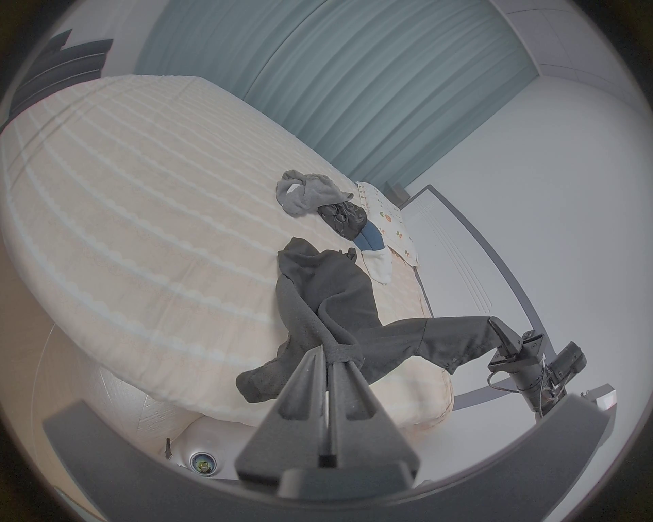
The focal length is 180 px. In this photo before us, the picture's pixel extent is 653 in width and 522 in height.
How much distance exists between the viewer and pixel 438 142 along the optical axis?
1.282 metres

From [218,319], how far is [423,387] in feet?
2.034

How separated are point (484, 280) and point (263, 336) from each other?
916mm

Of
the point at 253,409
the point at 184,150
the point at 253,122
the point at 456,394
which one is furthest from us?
the point at 253,122

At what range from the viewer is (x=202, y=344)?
0.197 meters

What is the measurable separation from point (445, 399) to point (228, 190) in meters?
0.982

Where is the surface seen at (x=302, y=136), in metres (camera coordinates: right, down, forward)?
(-0.210, -1.099, 1.354)

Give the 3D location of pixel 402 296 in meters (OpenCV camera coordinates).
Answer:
(0.331, 0.156, 0.716)

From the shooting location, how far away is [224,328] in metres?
0.230

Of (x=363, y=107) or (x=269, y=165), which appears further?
(x=363, y=107)

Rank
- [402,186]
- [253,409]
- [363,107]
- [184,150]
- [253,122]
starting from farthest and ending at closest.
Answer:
1. [402,186]
2. [363,107]
3. [253,122]
4. [184,150]
5. [253,409]

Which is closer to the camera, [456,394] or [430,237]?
[456,394]

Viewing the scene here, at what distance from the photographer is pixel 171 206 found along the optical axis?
25.9 cm

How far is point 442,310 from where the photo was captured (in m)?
0.755

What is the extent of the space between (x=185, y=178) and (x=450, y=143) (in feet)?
6.576

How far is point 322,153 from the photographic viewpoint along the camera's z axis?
1456mm

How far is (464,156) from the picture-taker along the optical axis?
1.103 metres

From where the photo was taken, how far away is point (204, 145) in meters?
0.408

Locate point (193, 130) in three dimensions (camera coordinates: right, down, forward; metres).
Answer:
(-0.428, -0.422, 0.403)

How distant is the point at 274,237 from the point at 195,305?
23.7 centimetres

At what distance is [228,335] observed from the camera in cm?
22.8

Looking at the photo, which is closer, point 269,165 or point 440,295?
point 269,165

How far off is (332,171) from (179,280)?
1163mm
